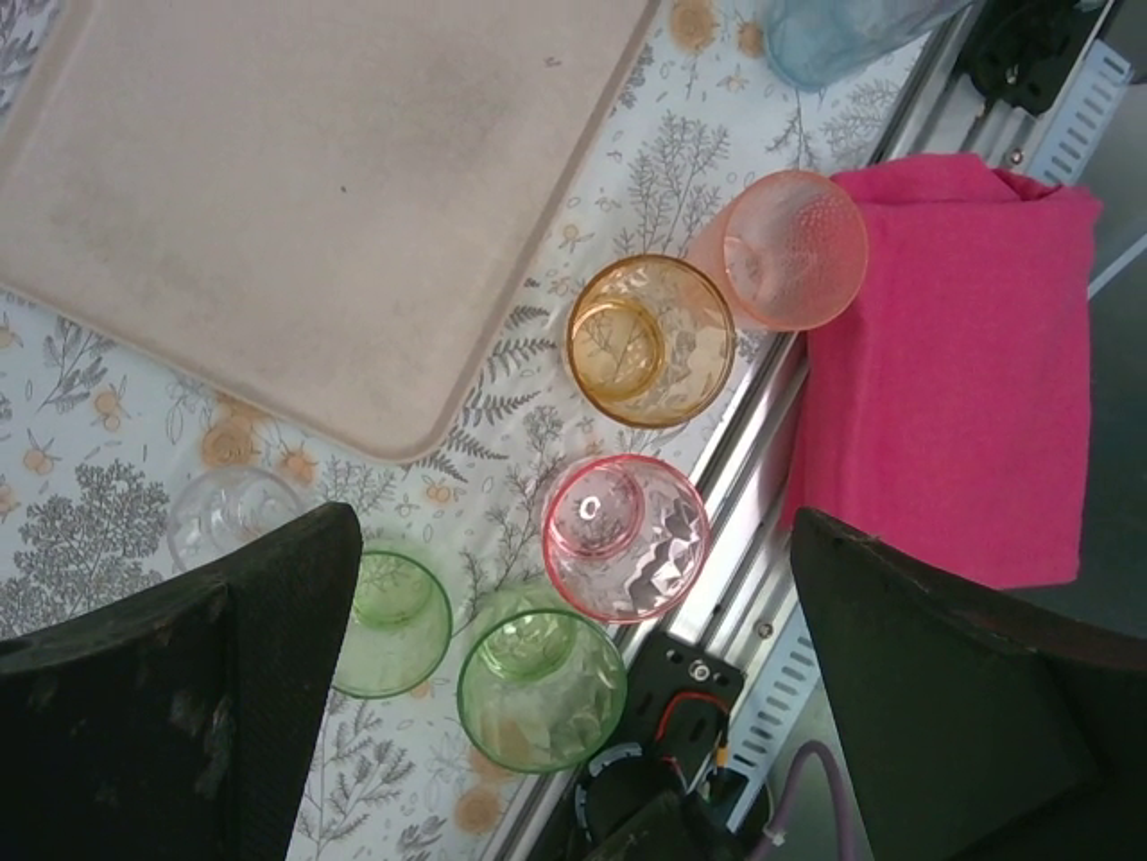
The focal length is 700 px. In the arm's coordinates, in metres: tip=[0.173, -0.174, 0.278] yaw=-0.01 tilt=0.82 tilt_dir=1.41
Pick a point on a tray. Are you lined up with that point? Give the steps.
Tray: pixel (323, 182)
Going straight down, the gripper lands at: (507, 438)
Error right in the image ≈ -0.101 m
Error up in the image ≈ 0.144 m
Image right, in the arm's axes = (cos(yaw), sin(yaw)) = (cos(-0.01), sin(-0.01)) = (1.000, -0.010)
Image up, in the arm's axes = (-sin(yaw), cos(yaw)) = (0.010, 1.000)
Move = error right · image right + error up · image up = -0.101 · (1.000, -0.010) + 0.144 · (0.010, 1.000) = (-0.100, 0.145) m
Target = tip + move = (0.173, -0.174) + (-0.100, 0.145) = (0.073, -0.029) m
Length of the move = √((-0.100)² + 0.145²) = 0.176 m
Lined up (within 0.02 m)? 0.176 ≥ 0.02, so no
